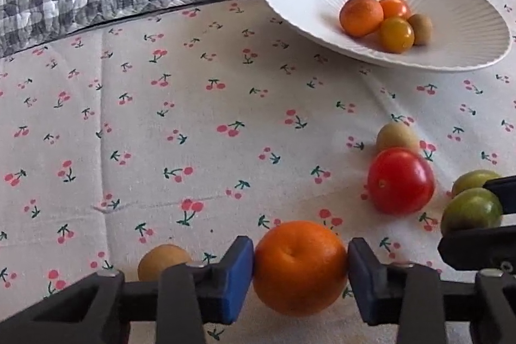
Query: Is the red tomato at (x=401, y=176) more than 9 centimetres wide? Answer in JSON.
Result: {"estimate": false}
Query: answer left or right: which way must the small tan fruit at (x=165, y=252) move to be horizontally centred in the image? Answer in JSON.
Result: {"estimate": "right"}
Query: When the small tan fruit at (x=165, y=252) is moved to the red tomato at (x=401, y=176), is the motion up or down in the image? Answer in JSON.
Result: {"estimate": "up"}
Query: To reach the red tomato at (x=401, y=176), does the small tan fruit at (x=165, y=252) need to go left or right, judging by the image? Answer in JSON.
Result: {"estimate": "right"}
